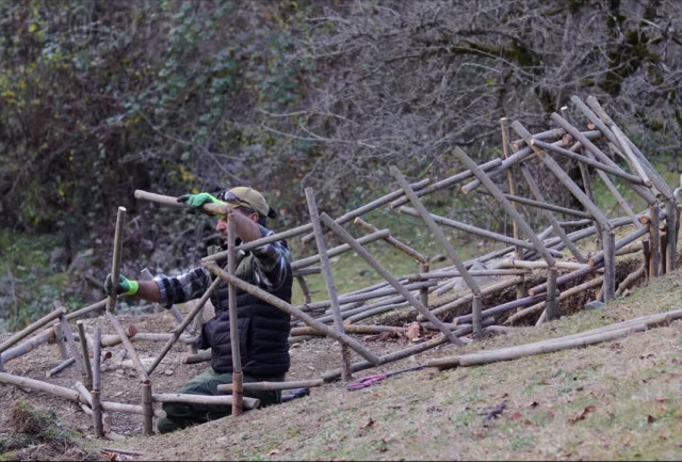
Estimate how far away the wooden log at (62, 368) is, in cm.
1541.0
